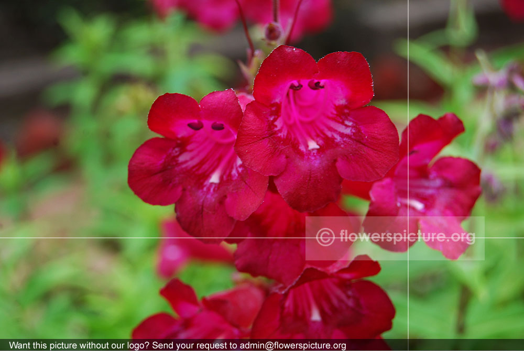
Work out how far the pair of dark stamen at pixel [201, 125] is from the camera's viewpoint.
0.177 meters
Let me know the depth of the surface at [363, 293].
0.188 meters
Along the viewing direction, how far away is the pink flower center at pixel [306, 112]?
0.185 meters
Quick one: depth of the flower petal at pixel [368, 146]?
0.171 meters
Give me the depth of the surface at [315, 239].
0.180 meters
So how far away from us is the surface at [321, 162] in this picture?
0.170 meters
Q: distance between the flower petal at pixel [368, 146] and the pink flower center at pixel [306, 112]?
0.022 meters
